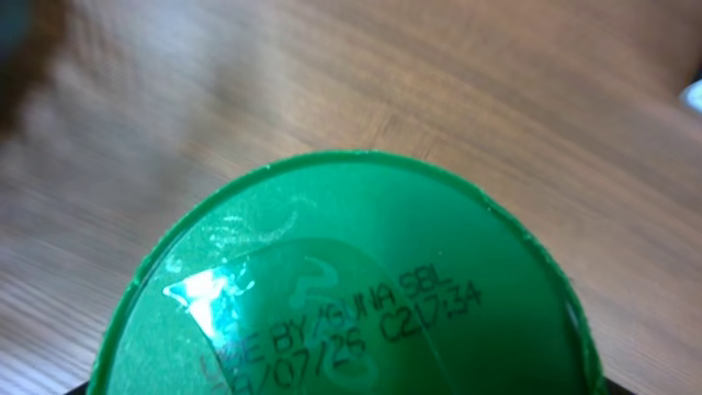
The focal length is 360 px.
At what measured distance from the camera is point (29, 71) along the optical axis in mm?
235

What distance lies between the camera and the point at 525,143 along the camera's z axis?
10.53 inches

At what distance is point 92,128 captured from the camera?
0.236 m

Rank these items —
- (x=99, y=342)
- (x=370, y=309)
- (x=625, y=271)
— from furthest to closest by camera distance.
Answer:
(x=625, y=271)
(x=99, y=342)
(x=370, y=309)

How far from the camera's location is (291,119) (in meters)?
0.251

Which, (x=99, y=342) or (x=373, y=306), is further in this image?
(x=99, y=342)

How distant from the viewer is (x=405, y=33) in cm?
26.3

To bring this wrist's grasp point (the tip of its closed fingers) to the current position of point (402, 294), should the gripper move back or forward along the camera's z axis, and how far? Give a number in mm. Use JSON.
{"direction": "back", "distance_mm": 26}

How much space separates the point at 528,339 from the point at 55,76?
12.10 inches

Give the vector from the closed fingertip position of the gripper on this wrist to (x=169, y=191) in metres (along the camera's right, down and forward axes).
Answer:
(-0.122, -0.038, 0.144)

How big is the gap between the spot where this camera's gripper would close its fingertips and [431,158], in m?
0.185

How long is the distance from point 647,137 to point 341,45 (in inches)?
9.86

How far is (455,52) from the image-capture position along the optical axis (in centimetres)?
26.6

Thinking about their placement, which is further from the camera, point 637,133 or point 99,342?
point 637,133

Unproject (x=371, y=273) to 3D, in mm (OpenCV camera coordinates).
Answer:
(4, 15, 71)

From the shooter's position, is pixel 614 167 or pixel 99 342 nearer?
pixel 99 342

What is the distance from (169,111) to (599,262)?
33.2 centimetres

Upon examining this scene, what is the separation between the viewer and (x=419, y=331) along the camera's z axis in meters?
0.067

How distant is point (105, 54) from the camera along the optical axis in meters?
0.241

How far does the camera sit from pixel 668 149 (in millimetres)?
279

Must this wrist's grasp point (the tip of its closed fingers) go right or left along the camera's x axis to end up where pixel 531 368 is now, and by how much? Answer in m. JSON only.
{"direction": "right", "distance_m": 0.034}

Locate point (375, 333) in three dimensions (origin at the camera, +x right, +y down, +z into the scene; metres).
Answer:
(0.004, 0.025, 0.067)

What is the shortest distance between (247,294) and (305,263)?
0.013 meters

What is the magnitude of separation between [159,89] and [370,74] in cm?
14.7

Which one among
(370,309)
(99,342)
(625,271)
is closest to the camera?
(370,309)

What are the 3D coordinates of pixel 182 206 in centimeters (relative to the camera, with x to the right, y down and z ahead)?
(-11.4, 0.6, 23.9)

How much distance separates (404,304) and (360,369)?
0.014 m
